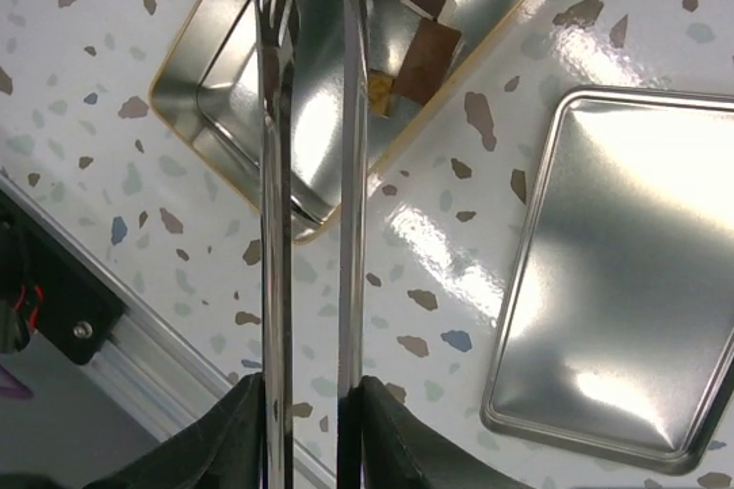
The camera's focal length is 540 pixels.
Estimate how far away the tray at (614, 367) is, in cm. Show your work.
Physical size: about 19.5 cm
Edges: (596, 455), (672, 94)
Size in pixels = sqrt((672 - 596)^2 + (455 - 94)^2) = 369 px
Depth = focal length * physical size / size in pixels = 540 * 19.5 / 369 = 28.5 cm
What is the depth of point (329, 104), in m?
0.289
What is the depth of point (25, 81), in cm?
34.5
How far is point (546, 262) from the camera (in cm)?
28.5
